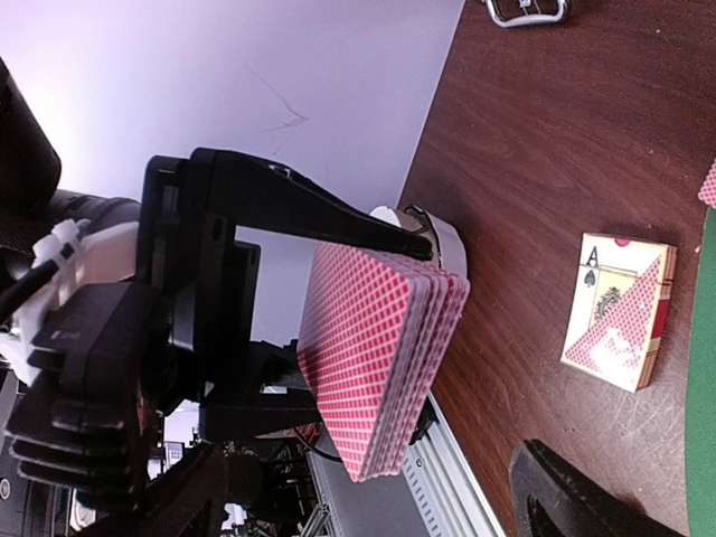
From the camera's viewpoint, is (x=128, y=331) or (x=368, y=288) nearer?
(x=128, y=331)

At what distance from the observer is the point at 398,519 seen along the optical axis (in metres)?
0.45

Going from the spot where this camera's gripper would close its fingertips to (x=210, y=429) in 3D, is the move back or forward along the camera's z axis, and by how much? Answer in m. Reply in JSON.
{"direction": "forward", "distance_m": 0.036}

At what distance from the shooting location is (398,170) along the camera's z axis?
55.1cm

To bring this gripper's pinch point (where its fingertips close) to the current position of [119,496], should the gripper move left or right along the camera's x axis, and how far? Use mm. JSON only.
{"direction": "left", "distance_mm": 46}

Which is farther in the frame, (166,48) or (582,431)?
(166,48)

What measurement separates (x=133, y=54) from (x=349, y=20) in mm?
278

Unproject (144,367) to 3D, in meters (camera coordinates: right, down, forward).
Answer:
(-0.047, 0.022, 0.070)

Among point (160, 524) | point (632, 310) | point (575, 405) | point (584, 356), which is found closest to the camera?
point (160, 524)

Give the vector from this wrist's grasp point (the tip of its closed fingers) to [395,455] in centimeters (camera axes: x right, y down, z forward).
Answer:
(0.7, 0.0, 0.7)

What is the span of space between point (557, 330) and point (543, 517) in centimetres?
21.8

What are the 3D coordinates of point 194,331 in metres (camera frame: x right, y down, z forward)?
(-0.058, 0.023, 0.120)

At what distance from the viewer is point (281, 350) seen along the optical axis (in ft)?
0.60

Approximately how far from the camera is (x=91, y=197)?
5.64 inches

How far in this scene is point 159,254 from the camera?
0.380ft

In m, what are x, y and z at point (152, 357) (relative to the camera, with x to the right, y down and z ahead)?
(-0.049, 0.022, 0.078)

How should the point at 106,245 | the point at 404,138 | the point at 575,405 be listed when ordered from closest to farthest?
the point at 106,245
the point at 575,405
the point at 404,138

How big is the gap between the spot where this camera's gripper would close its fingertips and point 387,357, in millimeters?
32

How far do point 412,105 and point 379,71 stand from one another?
6.8 centimetres

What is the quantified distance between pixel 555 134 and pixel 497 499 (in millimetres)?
332

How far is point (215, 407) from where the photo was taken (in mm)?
128

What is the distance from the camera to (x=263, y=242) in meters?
0.57

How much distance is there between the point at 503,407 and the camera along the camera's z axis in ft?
1.02

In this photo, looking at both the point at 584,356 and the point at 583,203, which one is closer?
the point at 584,356

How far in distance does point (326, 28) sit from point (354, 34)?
37 millimetres

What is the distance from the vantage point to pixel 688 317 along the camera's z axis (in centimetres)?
16.7

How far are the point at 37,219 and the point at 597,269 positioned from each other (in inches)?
12.13
